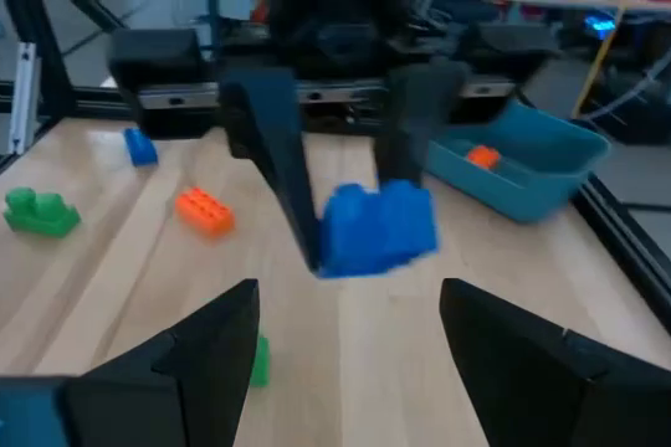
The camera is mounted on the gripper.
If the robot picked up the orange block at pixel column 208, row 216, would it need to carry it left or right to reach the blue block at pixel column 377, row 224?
right
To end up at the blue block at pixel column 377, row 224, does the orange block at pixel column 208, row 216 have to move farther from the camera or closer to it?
closer
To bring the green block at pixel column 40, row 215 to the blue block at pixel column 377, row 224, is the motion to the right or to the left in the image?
right
